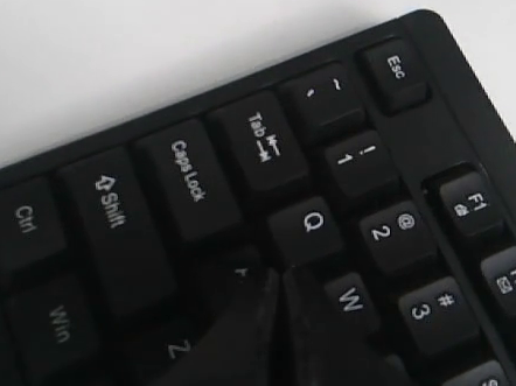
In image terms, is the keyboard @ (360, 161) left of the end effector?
no
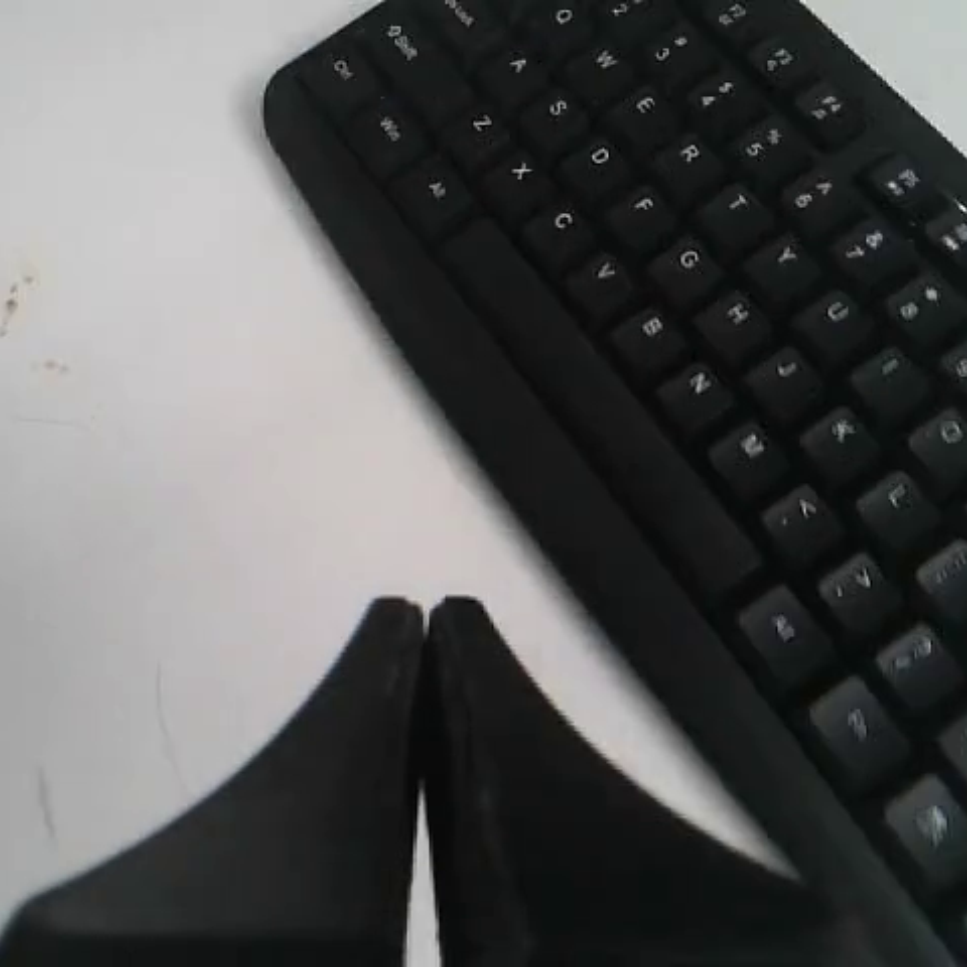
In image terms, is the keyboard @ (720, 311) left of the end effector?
no
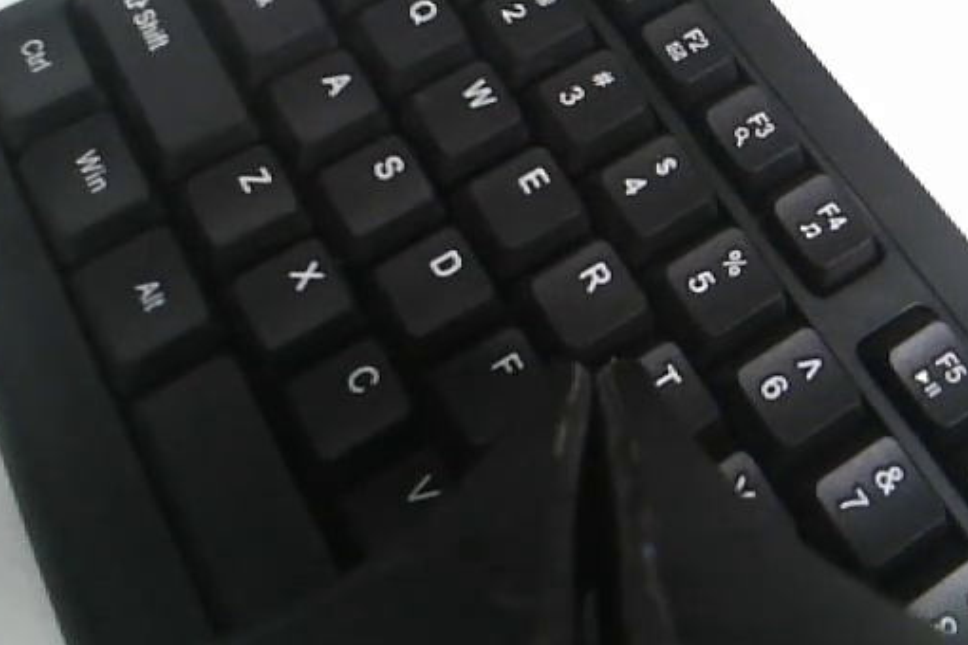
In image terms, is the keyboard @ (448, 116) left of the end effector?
yes
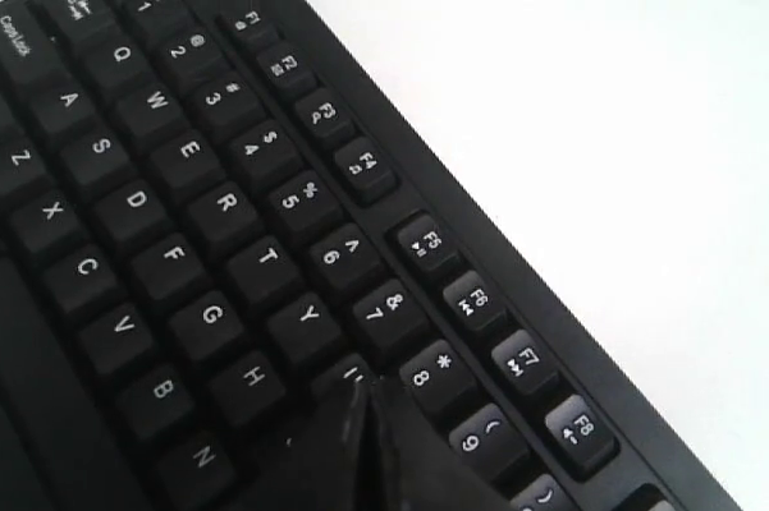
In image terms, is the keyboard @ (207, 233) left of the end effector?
yes
